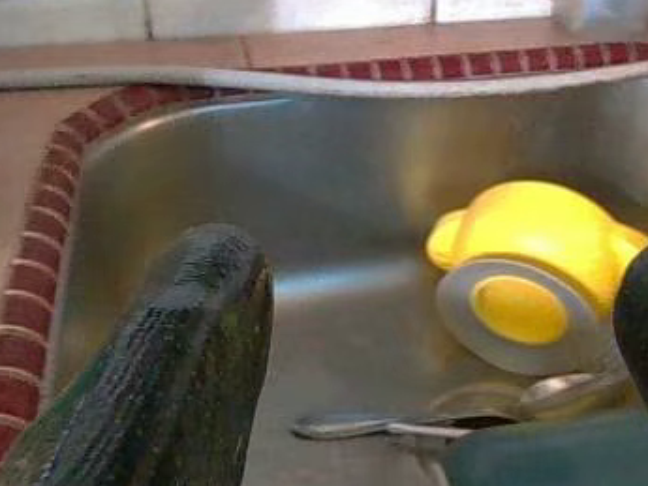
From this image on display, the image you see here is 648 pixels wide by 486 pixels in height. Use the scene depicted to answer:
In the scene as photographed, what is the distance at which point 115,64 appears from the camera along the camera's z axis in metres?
0.448

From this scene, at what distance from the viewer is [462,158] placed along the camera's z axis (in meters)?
0.467

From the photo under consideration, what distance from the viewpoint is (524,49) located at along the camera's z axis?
18.68 inches

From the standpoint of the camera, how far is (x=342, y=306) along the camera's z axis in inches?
19.27

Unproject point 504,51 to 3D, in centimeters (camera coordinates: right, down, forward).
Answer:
(11.3, -12.0, 46.4)

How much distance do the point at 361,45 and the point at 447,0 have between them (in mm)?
77

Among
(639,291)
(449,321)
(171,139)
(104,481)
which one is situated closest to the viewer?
(104,481)

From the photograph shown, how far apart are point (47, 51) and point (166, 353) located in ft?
1.426

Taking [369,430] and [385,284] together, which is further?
[385,284]

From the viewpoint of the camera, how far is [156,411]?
0.066 m

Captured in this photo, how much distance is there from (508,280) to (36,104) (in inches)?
10.56

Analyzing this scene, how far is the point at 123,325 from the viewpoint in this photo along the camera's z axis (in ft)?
0.253

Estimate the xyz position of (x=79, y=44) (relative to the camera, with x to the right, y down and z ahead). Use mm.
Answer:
(-147, -121, 471)

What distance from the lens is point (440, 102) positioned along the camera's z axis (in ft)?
1.451

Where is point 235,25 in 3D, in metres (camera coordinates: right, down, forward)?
(-0.056, -0.139, 0.488)

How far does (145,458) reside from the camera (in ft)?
0.204

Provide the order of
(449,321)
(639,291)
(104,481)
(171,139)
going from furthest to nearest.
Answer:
(449,321)
(171,139)
(639,291)
(104,481)

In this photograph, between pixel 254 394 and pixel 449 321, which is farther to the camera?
pixel 449 321

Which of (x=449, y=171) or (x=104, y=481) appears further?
(x=449, y=171)

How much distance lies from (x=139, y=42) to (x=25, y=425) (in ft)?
1.010

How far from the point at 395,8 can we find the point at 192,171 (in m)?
0.183

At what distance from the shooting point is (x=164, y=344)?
0.072m
